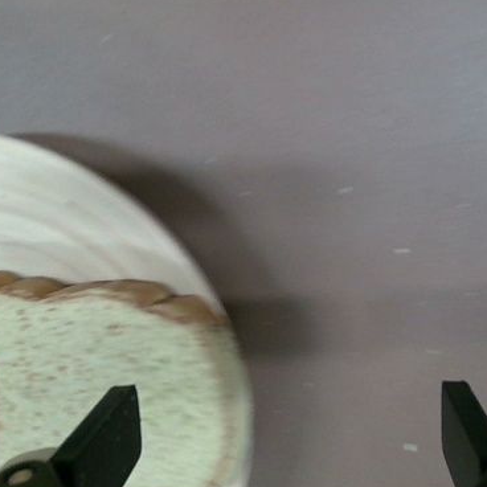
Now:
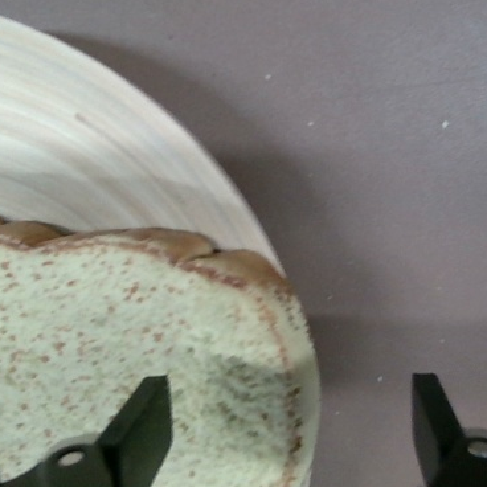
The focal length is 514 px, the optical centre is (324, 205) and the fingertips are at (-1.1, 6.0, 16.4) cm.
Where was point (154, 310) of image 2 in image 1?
[127, 341]
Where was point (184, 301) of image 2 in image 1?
[148, 334]
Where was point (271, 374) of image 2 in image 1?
[211, 384]
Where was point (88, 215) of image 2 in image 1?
[80, 270]
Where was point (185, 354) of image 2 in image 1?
[151, 371]
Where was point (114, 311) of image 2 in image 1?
[100, 342]
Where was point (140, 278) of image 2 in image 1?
[117, 318]
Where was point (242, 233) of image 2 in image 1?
[192, 282]
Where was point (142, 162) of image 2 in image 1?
[117, 232]
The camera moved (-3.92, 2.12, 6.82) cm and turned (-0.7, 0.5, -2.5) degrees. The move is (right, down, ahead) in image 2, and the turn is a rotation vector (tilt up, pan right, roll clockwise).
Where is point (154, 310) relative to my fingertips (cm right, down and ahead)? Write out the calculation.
Match in image 1: (127, 341)
Lens distortion: small
Without the rotation = (127, 341) rotated by (0.7, -0.5, 2.5) degrees = (117, 326)
Shift in x = 117 - 154 = -37 px
Pixels from centre = 117 - 324 = -207 px
Depth = (focal length * move right - pixels from centre * move ahead) / shift = (514 * (-3.92) - (-207) * 6.82) / (-37) = (-2014.88 - (-1411.74)) / (-37) = -603.14 / (-37) = 16.3 cm
Right of the camera = (x - centre x) * depth / focal length = (154 - 324) * 16.3 / 514 = -5.4 cm
Down from the camera = (y - centre y) * depth / focal length = (310 - 205) * 16.3 / 514 = 3.3 cm
Offset = (right, down, depth) - fingertips = (-5.4, 3.3, 16.3) - (-1.1, 6.0, 16.4) = (-4.3, -2.7, -0.1) cm
Would the fingertips close on that exact spot? no
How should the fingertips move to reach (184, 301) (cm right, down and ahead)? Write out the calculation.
Match in image 1: (148, 334)
Lens distortion: small
Without the rotation = (148, 334) rotated by (0.7, -0.5, 2.5) degrees = (138, 320)
Shift in x = 138 - 184 = -46 px
Pixels from centre = 138 - 324 = -186 px
Depth = (focal length * move right - pixels from centre * move ahead) / shift = (514 * (-3.92) - (-186) * 6.82) / (-46) = (-2014.88 - (-1268.52)) / (-46) = -746.36 / (-46) = 16.2 cm
Right of the camera = (x - centre x) * depth / focal length = (184 - 324) * 16.2 / 514 = -4.4 cm
Down from the camera = (y - centre y) * depth / focal length = (301 - 205) * 16.2 / 514 = 3.0 cm
Offset = (right, down, depth) - fingertips = (-4.4, 3.0, 16.2) - (-1.1, 6.0, 16.4) = (-3.3, -3.0, -0.2) cm
Would the fingertips close on that exact spot? no
